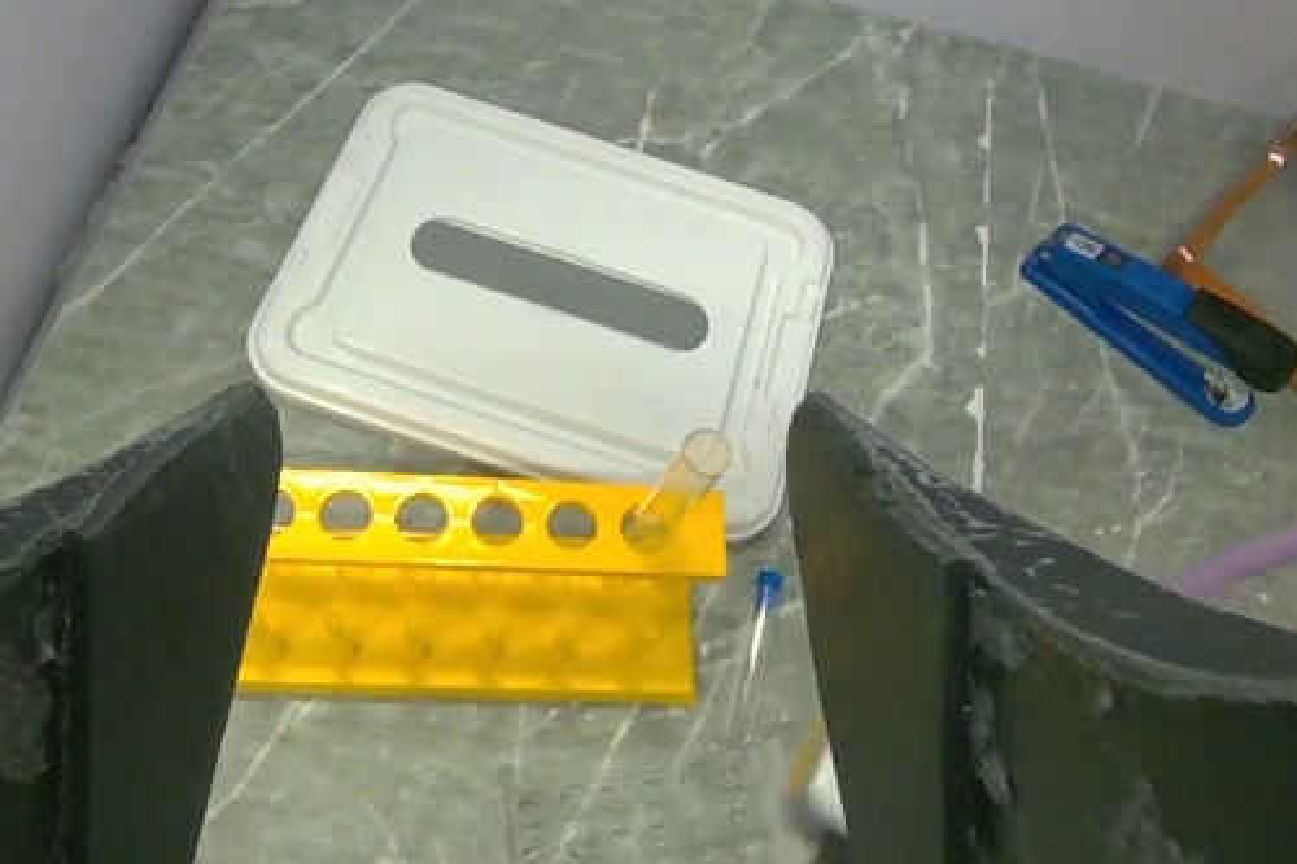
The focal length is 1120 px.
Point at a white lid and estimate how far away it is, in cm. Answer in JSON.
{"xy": [546, 302], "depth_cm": 61.7}
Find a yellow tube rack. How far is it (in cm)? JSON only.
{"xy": [478, 603], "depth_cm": 53.0}
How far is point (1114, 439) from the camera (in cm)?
63.6
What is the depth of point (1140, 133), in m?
0.755
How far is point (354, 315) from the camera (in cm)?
60.0
